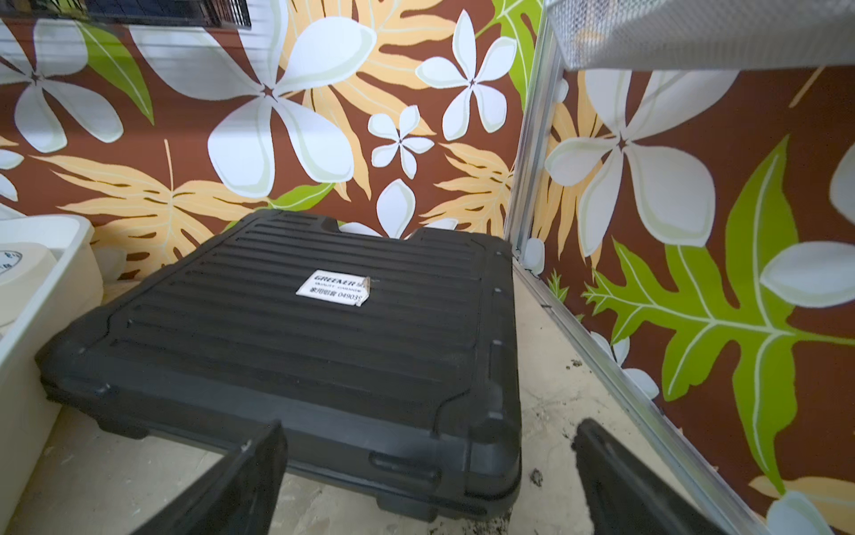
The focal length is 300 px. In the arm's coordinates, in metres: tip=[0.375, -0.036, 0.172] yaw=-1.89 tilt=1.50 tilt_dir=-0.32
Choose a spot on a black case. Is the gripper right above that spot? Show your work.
Black case: pixel (384, 381)
Spot straight below the gripper: below the picture
Error right in the picture ≈ -0.030 m
Error up in the picture ≈ 0.083 m
Picture right, in the arm's axes = (cos(yaw), sin(yaw)) = (cos(-1.89), sin(-1.89)) = (-0.314, -0.949)
Picture up, in the arm's axes = (-sin(yaw), cos(yaw)) = (0.949, -0.314)
Move = error right × picture right + error up × picture up = -0.030 × (-0.314, -0.949) + 0.083 × (0.949, -0.314) = (0.088, 0.002) m
Goal = tip + move = (0.375, -0.036) + (0.088, 0.002) = (0.463, -0.034) m
Distance to move = √(0.088² + 0.002²) = 0.088 m
Lined up (within 0.02 m)? 0.088 ≥ 0.02, so no
